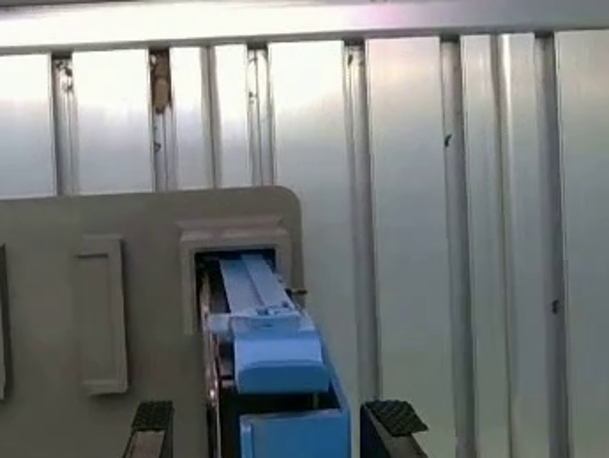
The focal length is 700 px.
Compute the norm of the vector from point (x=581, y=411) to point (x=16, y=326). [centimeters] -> 23.6 centimeters
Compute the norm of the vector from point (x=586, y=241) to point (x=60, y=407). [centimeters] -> 22.6 centimeters
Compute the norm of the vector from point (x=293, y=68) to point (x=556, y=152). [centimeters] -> 11.6 centimeters
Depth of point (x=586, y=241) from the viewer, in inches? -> 12.1 inches
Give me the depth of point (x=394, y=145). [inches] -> 11.6 inches
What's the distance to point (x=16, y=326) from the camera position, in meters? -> 0.270 meters
